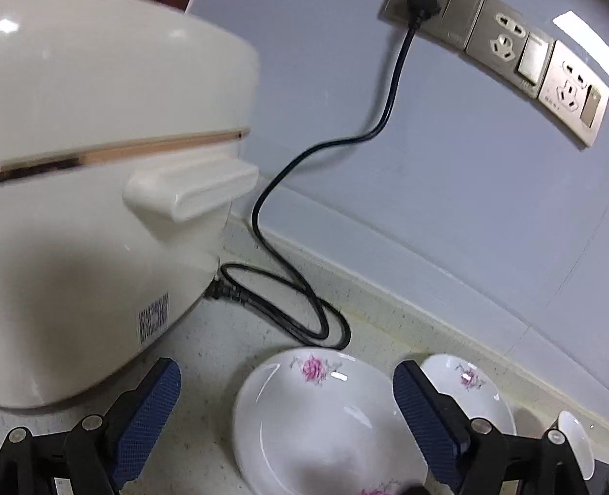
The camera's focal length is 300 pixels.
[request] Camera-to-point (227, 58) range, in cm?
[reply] 11.9 centimeters.
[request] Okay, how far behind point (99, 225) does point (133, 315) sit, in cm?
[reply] 3.8 centimeters.
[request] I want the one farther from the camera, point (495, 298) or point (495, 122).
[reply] Point (495, 298).
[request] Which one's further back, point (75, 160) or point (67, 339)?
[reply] Point (67, 339).
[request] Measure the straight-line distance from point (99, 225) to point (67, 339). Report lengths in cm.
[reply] 5.5 centimeters.
